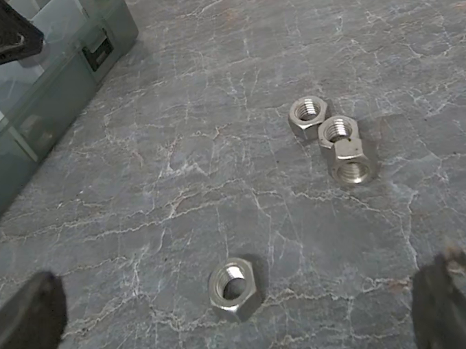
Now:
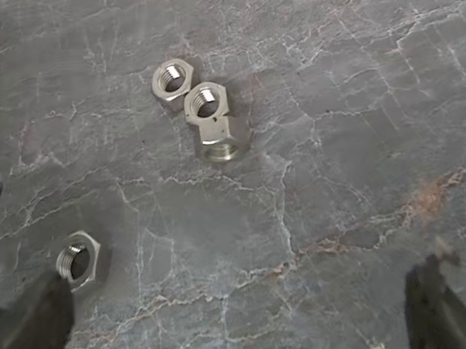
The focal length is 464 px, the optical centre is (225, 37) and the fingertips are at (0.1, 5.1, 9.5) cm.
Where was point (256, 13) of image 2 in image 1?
[385, 69]
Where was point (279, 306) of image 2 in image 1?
[404, 313]
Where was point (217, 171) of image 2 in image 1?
[345, 192]
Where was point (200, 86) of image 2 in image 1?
[334, 118]
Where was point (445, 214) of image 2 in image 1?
out of view
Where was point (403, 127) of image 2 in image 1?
out of view
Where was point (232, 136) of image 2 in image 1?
[365, 156]
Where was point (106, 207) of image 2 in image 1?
[242, 210]
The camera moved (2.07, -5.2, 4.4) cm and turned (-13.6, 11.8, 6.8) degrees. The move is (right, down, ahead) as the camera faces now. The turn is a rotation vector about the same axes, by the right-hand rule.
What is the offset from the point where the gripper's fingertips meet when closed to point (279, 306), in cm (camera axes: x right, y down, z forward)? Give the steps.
In image 1: (404, 313)
Lens distortion: small
With the camera's turn undone = (404, 313) rotated by (13.6, -11.8, -6.8) degrees = (310, 156)
Shift in y = 156 − 306 = -150 px
Pixels from centre = 156 − 37 = 119 px
Depth = (focal length × move down − pixels from centre × move ahead) / shift = (464 × (-5.2) − 119 × 4.4) / (-150) = (-2412.8 − 523.6) / (-150) = -2936.4 / (-150) = 19.6 cm
Right of the camera ≈ 2.3 cm
Down from the camera ≈ 10.7 cm
From the fingertips = (right, down, depth) − fingertips = (2.3, 10.7, 19.6) − (0.1, 5.1, 9.5) = (2.2, 5.6, 10.1) cm
Would the fingertips close on that exact spot? no
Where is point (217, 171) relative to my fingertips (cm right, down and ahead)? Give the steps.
In image 1: (345, 192)
Lens distortion: small
With the camera's turn undone = (345, 192) rotated by (13.6, -11.8, -6.8) degrees = (253, 65)
Shift in y = 65 − 171 = -106 px
Pixels from centre = 65 − 37 = 28 px
Depth = (focal length × move down − pixels from centre × move ahead) / shift = (464 × (-5.2) − 28 × 4.4) / (-106) = (-2412.8 − 123.2) / (-106) = -2536 / (-106) = 23.9 cm
Right of the camera ≈ -0.4 cm
Down from the camera ≈ 6.5 cm
From the fingertips = (right, down, depth) − fingertips = (-0.4, 6.5, 23.9) − (0.1, 5.1, 9.5) = (-0.5, 1.4, 14.4) cm
Would the fingertips close on that exact spot? no
